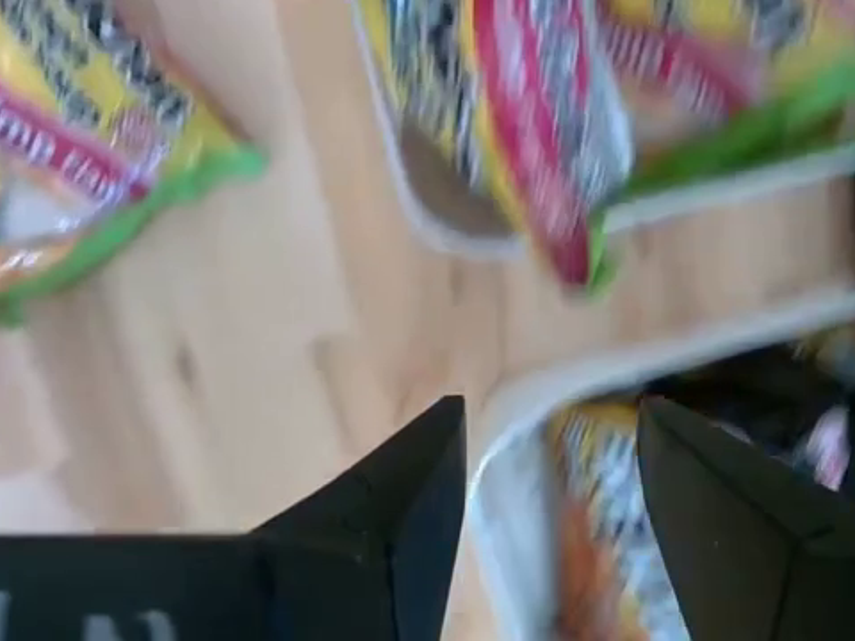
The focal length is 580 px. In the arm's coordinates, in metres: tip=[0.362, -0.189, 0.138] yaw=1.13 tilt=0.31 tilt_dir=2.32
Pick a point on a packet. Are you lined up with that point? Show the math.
Packet: at (618, 595)
Spot straight below the gripper: (486, 342)
Offset right in the image ~ 0.040 m
Offset up in the image ~ -0.083 m
Image right, in the arm's axes = (cos(yaw), sin(yaw)) = (cos(1.13), sin(1.13)) = (0.427, 0.904)
Image up, in the arm's axes = (-sin(yaw), cos(yaw)) = (-0.904, 0.427)
Move = offset right * image right + offset up * image up = 0.040 * (0.427, 0.904) + (-0.083) * (-0.904, 0.427) = (0.092, 0.001) m
New position = tip + move = (0.362, -0.189) + (0.092, 0.001) = (0.454, -0.188) m
Length of the move = sqrt(0.092**2 + 0.001**2) = 0.092 m
Lined up (within 0.02 m)? 0.092 >= 0.02, so no
